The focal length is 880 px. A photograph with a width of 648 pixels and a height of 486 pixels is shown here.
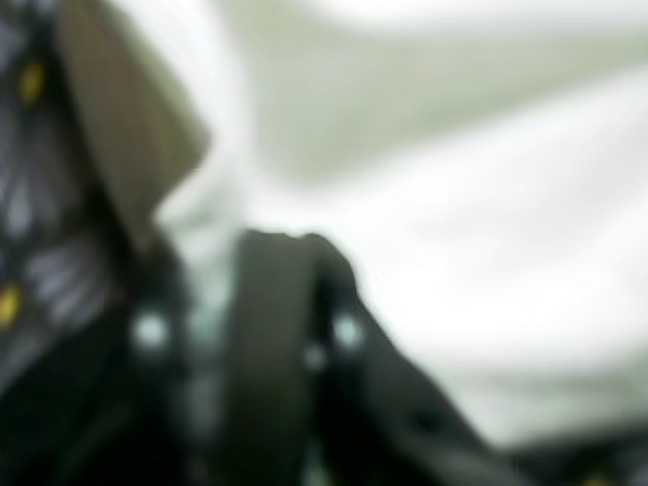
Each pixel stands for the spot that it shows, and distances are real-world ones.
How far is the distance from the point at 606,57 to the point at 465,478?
3.04 inches

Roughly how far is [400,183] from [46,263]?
0.196 ft

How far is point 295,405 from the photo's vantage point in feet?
0.324

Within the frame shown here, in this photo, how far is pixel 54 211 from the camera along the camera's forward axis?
145 millimetres

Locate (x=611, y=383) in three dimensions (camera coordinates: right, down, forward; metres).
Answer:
(0.039, 0.020, 0.124)

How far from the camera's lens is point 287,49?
13.2 centimetres

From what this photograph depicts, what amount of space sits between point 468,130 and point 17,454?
0.082 meters

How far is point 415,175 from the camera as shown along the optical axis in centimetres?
13.1

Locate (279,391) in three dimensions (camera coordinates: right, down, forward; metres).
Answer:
(-0.005, 0.017, 0.099)

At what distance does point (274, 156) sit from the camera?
0.426 ft

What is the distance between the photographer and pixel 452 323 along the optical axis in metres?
0.125

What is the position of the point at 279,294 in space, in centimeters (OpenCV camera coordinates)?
(-0.6, 0.6, 10.4)

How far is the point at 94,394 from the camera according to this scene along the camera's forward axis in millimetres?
86

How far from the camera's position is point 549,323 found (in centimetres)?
12.5

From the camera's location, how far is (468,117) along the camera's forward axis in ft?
0.433
